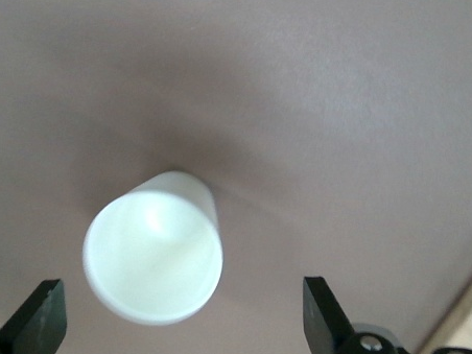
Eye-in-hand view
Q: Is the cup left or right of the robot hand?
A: left
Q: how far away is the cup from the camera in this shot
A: 0.296 metres
